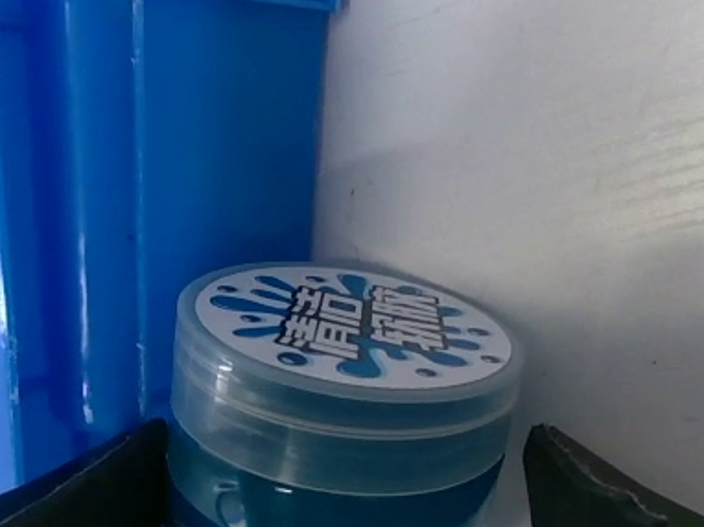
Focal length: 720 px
To reach the blue jar, the blue tray located at [69, 185] would have to move horizontally in the image, toward the right.
The blue tray located at [69, 185] is the target; the vertical direction the blue jar needs to travel in the image is up.
